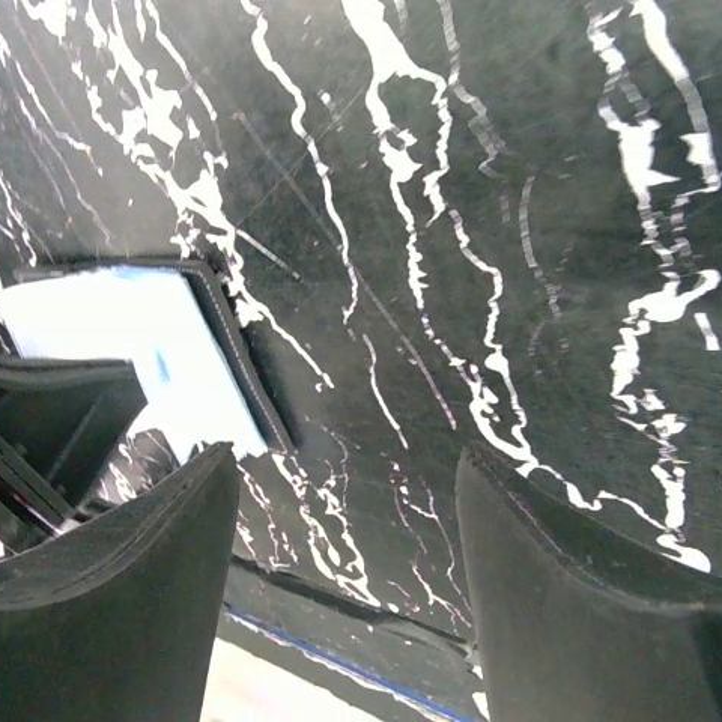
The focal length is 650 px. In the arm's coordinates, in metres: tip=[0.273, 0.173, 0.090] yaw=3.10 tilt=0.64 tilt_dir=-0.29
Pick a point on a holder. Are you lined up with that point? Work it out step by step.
Holder: pixel (152, 354)
Going straight down, the gripper lands at: (490, 295)
Gap right in the image ≈ -0.156 m
Gap up in the image ≈ -0.091 m
Image right, in the arm's axes = (cos(yaw), sin(yaw)) = (cos(3.10), sin(3.10)) = (-0.999, 0.042)
Image up, in the arm's axes = (-sin(yaw), cos(yaw)) = (-0.042, -0.999)
Move = gap right · image right + gap up · image up = -0.156 · (-0.999, 0.042) + (-0.091) · (-0.042, -0.999) = (0.160, 0.084) m
New position = tip + move = (0.273, 0.173) + (0.160, 0.084) = (0.433, 0.257) m
Length of the move = √(0.160² + 0.084²) = 0.181 m
Lined up (within 0.02 m)? 0.181 ≥ 0.02, so no
